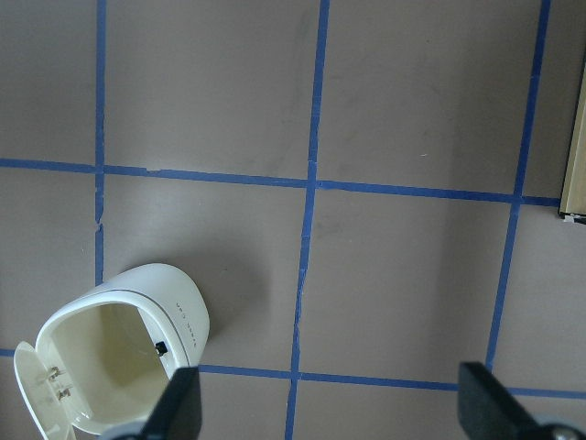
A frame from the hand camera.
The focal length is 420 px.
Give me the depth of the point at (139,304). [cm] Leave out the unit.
37.0
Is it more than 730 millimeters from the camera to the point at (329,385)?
No.
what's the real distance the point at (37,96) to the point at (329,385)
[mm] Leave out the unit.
480
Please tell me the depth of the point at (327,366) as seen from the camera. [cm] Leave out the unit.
52.3
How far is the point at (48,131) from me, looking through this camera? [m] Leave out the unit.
0.479
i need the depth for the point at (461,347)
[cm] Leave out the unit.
51.6
